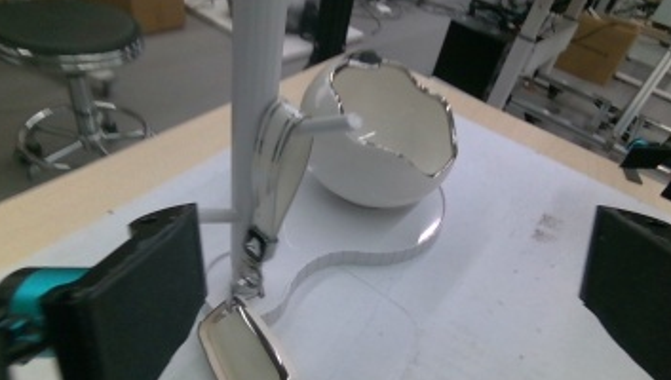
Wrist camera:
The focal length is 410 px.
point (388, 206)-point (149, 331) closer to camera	point (149, 331)
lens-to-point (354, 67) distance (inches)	12.8
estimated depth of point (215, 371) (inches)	9.2
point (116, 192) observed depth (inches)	13.6
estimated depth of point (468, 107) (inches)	24.9
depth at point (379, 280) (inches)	12.4
